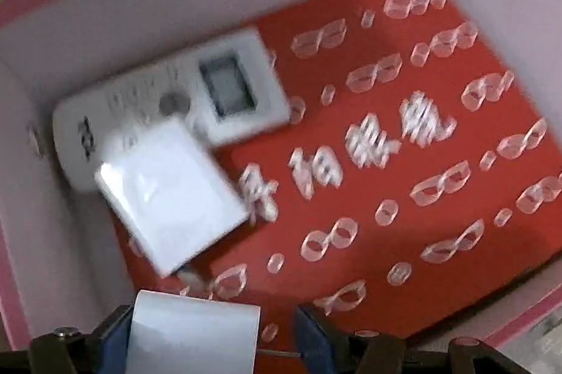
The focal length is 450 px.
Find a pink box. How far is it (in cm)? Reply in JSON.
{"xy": [71, 29], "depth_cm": 20.1}
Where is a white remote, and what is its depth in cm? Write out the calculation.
Position in the image: (224, 87)
Edge pixels: (57, 153), (274, 72)
Span in the image = √((274 − 57)² + (153 − 72)²) = 232 px
True span ≈ 12.3 cm
Depth = focal length × true span ÷ span in the image = 450 × 12.3 ÷ 232 = 23.9 cm
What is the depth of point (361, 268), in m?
0.204
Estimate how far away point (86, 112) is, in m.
0.234
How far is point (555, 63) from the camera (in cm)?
18.7
